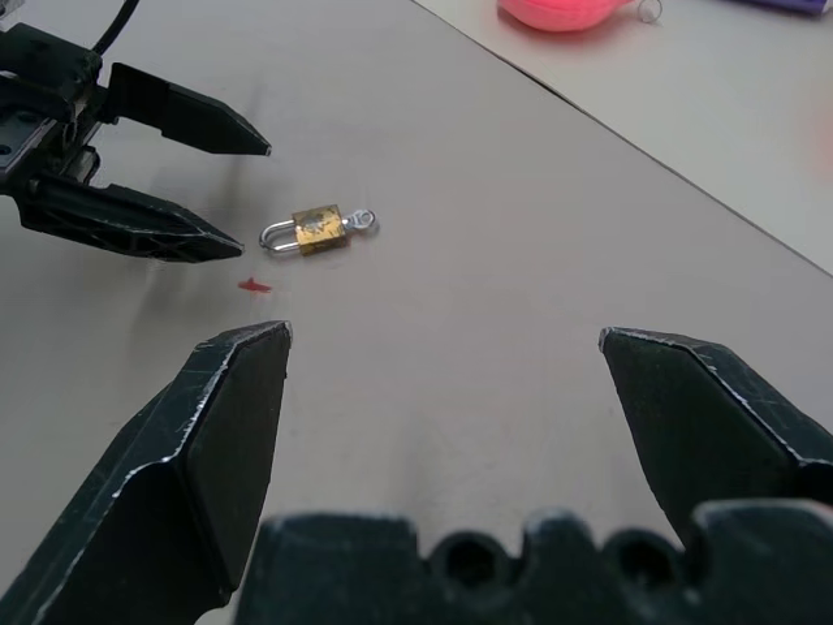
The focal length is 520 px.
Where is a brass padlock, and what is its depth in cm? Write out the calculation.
Position in the image: (322, 228)
Opposite edges: (261, 243), (375, 216)
Apparent size = sqrt((375 - 261)**2 + (243 - 216)**2) = 117 px
Real size ~ 6.1 cm
Depth = focal length * real size / apparent size = 520 * 6.1 / 117 = 27.1 cm
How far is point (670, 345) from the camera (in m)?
0.08
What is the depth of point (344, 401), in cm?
21.2
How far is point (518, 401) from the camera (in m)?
0.21
